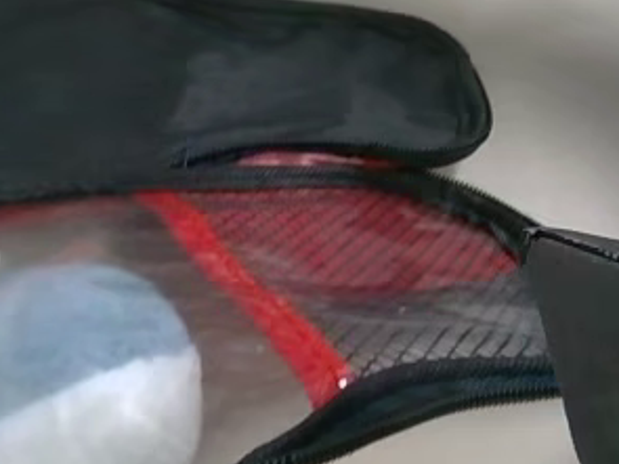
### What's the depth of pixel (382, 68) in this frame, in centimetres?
33.6 centimetres

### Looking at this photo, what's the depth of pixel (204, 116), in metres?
0.310 metres

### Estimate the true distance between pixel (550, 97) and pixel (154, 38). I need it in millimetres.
163 millimetres

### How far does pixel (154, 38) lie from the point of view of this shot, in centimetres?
34.7 centimetres

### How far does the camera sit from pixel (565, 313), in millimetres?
99 millimetres

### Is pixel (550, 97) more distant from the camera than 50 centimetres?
no

